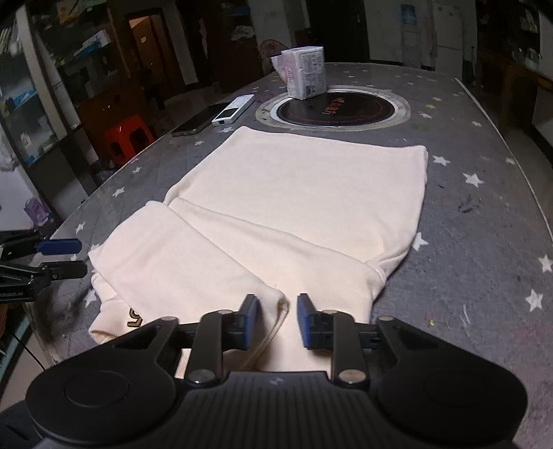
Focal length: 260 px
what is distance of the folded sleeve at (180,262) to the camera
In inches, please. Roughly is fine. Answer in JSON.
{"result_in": 7}
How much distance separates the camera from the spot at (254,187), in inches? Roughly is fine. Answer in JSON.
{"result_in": 11}
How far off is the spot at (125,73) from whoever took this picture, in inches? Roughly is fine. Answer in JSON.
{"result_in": 66}
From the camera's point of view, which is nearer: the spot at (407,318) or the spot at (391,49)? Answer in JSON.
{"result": "spot at (407,318)"}
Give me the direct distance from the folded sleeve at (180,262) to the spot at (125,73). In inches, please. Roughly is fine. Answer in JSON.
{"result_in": 99}
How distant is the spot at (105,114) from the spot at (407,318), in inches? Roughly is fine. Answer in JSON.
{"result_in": 93}
